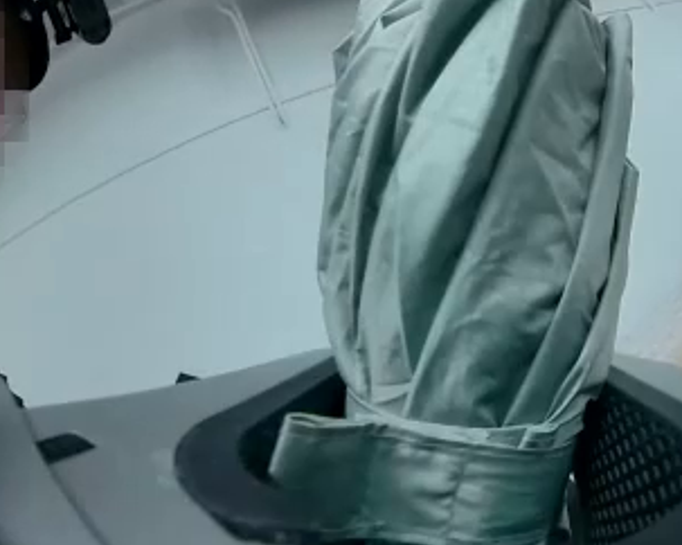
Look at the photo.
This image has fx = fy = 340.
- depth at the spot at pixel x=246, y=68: 1.41 meters
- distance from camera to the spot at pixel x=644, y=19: 1.20 meters
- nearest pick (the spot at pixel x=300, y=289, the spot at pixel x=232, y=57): The spot at pixel x=300, y=289
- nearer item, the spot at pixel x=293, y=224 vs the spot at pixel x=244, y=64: The spot at pixel x=293, y=224
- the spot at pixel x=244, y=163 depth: 1.30 meters
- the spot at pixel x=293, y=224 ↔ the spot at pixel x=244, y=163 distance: 0.33 meters
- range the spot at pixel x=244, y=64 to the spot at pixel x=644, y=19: 2.50 meters
